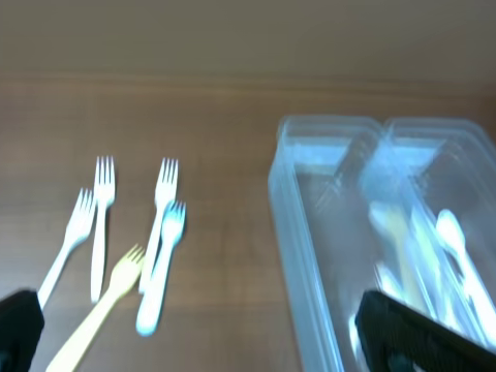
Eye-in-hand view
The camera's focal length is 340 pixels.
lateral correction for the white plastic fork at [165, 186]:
left by 2.0 in
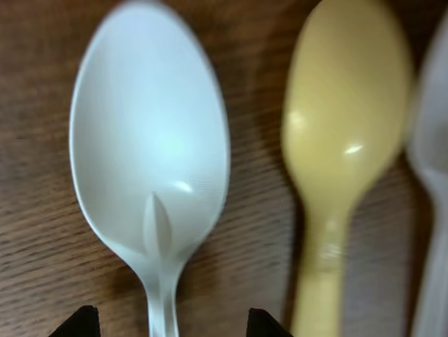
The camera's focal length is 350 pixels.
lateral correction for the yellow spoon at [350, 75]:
right by 1.7 in
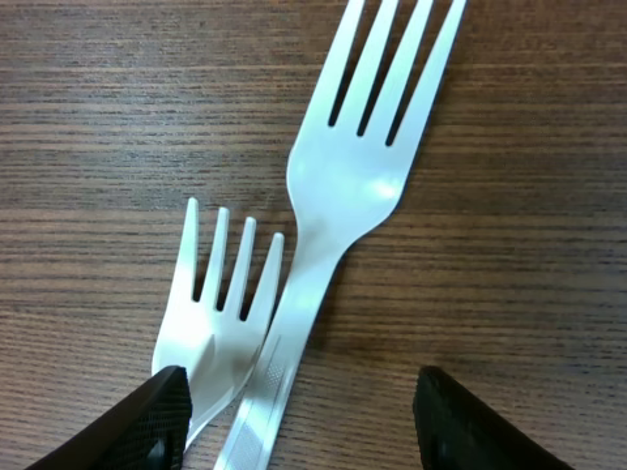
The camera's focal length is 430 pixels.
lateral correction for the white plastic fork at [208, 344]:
left by 1.0 in
